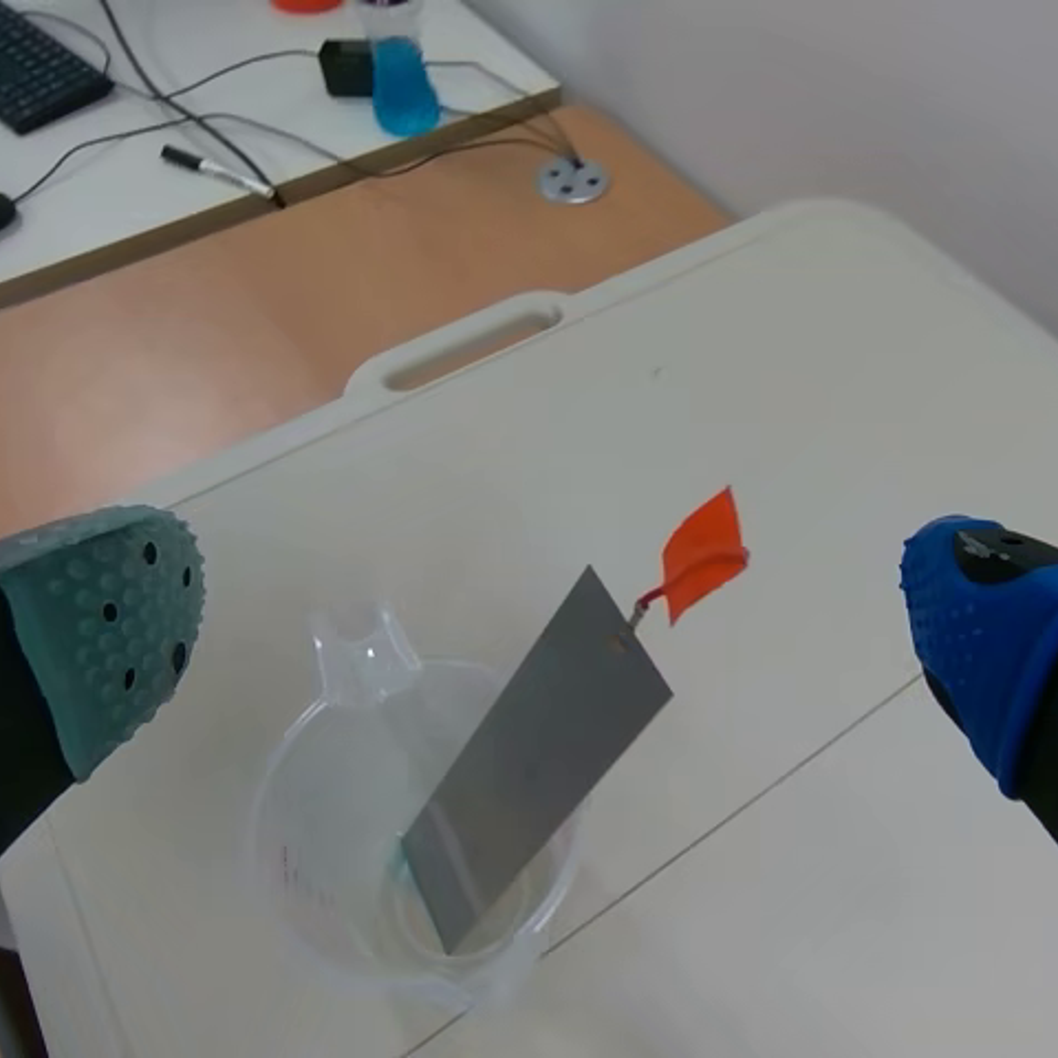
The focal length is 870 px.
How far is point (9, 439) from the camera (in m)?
0.677
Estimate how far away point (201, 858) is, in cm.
31.7
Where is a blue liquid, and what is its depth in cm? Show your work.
Pixel: (406, 100)
Edge pixels: (372, 93), (428, 80)
Apparent size = sqrt((428 - 372)^2 + (93 - 80)^2) = 57 px
Real size: about 5.9 cm
Depth = focal length * real size / apparent size = 870 * 5.9 / 57 = 90.1 cm
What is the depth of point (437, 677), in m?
0.275
